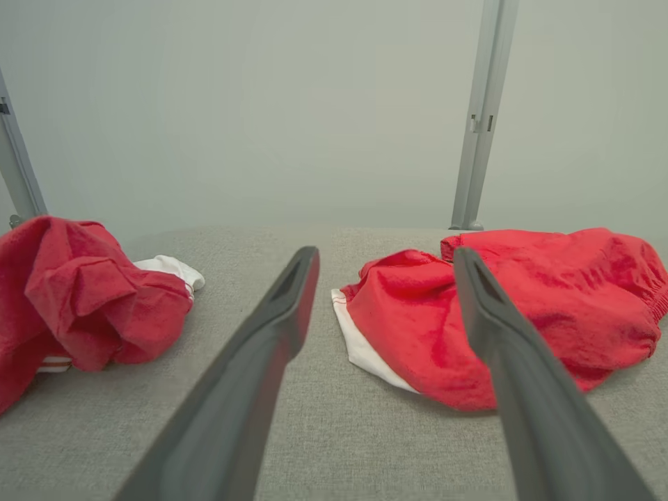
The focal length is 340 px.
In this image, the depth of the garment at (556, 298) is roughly 23.8 cm.
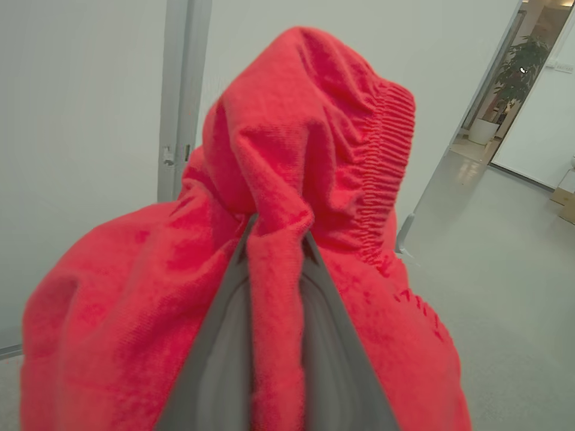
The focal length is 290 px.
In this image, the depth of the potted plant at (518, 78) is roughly 384.6 cm.
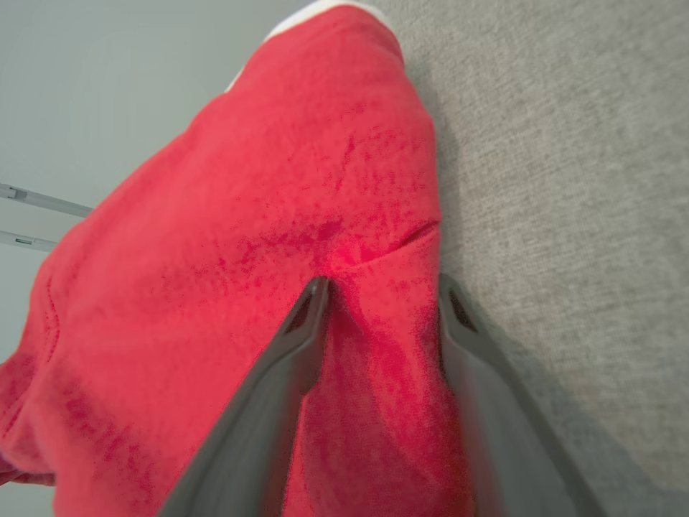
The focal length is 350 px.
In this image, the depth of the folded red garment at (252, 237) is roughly 11.7 cm.
